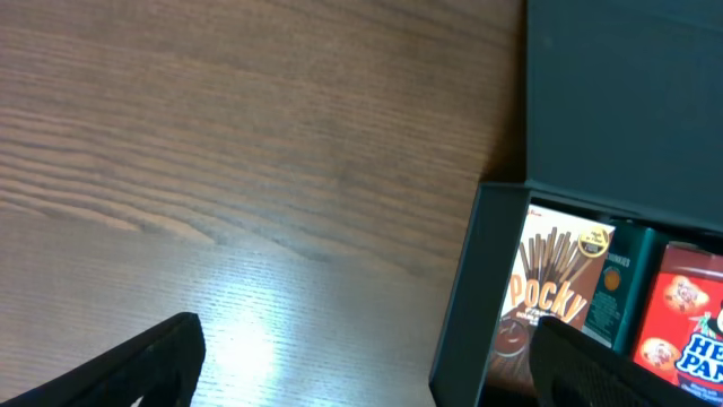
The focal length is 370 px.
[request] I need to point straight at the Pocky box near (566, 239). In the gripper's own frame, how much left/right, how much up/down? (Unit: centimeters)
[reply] It's 15.7 centimeters right and 7.7 centimeters down.
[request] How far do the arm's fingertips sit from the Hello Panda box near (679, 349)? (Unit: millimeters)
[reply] I'd put it at 253 millimeters.
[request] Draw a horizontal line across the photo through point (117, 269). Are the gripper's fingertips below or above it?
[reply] The gripper's fingertips appear below point (117, 269) in the photo.
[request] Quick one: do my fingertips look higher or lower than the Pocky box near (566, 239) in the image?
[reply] In the image, the fingertips appear lower than the Pocky box near (566, 239).
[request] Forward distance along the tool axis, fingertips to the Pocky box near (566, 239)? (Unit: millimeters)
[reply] Close to 171 millimeters.
